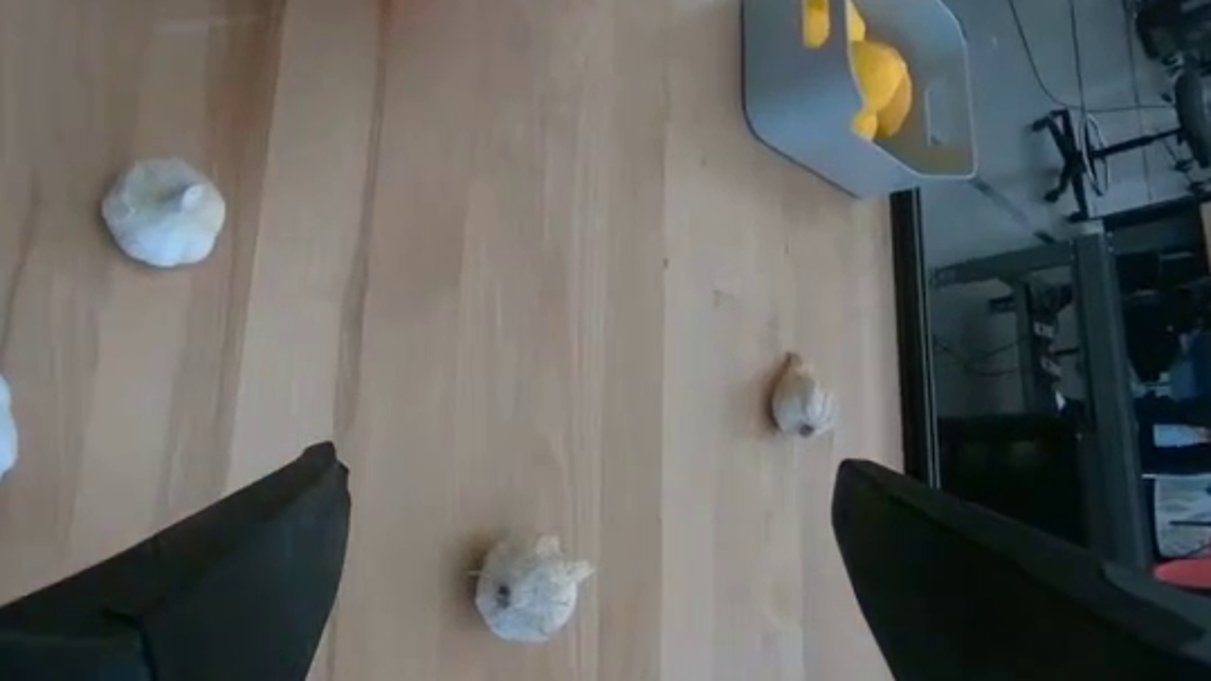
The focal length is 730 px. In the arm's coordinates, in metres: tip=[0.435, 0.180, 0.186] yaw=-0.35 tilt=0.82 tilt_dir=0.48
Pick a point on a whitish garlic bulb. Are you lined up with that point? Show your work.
Whitish garlic bulb: pixel (526, 580)
Where the gripper would land if lowered vertically: (247, 499)
Error right in the picture ≈ 0.105 m
Error up in the picture ≈ -0.031 m
Picture right, in the arm's axes = (cos(yaw), sin(yaw)) = (cos(-0.35), sin(-0.35)) = (0.939, -0.343)
Picture up, in the arm's axes = (-sin(yaw), cos(yaw)) = (0.343, 0.939)
Move = error right · picture right + error up · picture up = 0.105 · (0.939, -0.343) + (-0.031) · (0.343, 0.939) = (0.088, -0.065) m
Target = tip + move = (0.435, 0.180) + (0.088, -0.065) = (0.523, 0.115) m
Length of the move = √(0.088² + (-0.065)²) = 0.109 m
Lined up (within 0.02 m)? 0.109 ≥ 0.02, so no
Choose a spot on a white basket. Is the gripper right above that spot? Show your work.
White basket: pixel (803, 91)
Where the gripper would land if lowered vertically: (247, 499)
Error right in the picture ≈ 0.316 m
Error up in the picture ≈ 0.265 m
Picture right, in the arm's axes = (cos(yaw), sin(yaw)) = (cos(-0.35), sin(-0.35)) = (0.939, -0.343)
Picture up, in the arm's axes = (-sin(yaw), cos(yaw)) = (0.343, 0.939)
Move = error right · picture right + error up · picture up = 0.316 · (0.939, -0.343) + 0.265 · (0.343, 0.939) = (0.388, 0.140) m
Target = tip + move = (0.435, 0.180) + (0.388, 0.140) = (0.823, 0.320) m
Length of the move = √(0.388² + 0.140²) = 0.412 m
Lined up (within 0.02 m)? 0.412 ≥ 0.02, so no
